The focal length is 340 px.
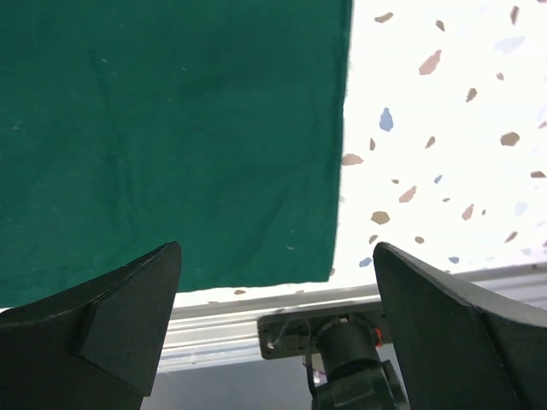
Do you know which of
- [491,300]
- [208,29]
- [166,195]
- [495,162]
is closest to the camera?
[491,300]

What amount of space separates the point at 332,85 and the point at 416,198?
0.146 meters

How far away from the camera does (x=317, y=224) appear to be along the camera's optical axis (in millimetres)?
331

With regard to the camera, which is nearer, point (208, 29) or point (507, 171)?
point (208, 29)

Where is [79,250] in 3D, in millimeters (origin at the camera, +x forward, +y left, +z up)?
(315, 190, -38)

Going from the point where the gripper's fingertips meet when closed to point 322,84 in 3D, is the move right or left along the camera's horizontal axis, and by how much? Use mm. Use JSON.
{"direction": "right", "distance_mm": 34}

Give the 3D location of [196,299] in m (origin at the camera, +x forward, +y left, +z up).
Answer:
(0.371, 0.093, -0.098)

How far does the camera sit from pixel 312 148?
0.949 feet

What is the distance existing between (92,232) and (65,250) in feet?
0.116

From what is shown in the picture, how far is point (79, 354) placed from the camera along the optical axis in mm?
74

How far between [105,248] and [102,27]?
0.190 m

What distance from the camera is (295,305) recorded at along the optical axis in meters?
0.392

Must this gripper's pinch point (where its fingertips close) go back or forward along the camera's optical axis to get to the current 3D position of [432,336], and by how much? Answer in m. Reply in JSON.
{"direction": "back", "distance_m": 0.056}

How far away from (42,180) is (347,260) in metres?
0.296

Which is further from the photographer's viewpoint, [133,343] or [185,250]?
[185,250]

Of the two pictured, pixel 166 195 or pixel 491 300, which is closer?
pixel 491 300

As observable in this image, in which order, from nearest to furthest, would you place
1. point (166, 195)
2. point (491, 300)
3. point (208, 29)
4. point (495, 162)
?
point (491, 300) < point (208, 29) < point (166, 195) < point (495, 162)

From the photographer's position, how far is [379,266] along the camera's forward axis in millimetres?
142

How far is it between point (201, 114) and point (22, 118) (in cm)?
13.2

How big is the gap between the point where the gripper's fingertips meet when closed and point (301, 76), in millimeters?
163

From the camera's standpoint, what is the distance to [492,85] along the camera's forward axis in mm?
281

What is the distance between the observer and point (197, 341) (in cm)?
40.3

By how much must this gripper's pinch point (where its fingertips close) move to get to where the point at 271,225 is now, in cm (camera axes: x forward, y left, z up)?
(17.6, 0.7, 0.4)

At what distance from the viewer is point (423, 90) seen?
277 mm

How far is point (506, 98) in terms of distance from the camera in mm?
288

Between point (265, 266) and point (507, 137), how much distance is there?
0.262 meters

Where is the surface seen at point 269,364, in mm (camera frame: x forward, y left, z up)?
(442, 14, -204)
